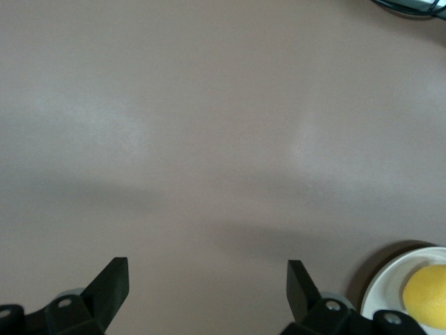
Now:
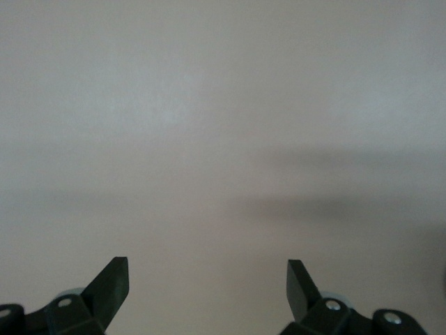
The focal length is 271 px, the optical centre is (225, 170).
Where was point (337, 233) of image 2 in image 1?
out of view
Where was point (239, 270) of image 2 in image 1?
out of view
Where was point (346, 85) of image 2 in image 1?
[197, 208]
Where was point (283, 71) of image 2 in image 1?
[126, 179]
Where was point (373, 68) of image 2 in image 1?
[230, 195]
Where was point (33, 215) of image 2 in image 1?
out of view
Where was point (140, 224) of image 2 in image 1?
out of view
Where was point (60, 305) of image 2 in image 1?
on the gripper
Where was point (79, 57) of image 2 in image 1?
out of view
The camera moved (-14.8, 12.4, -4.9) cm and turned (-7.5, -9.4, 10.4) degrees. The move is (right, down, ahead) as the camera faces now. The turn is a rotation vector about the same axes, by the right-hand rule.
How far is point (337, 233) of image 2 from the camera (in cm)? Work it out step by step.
In image 1: out of view, so can't triangulate
Depth ≈ 42.4 cm
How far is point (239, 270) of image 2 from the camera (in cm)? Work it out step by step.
In image 1: out of view, so can't triangulate
Depth ≈ 44.3 cm
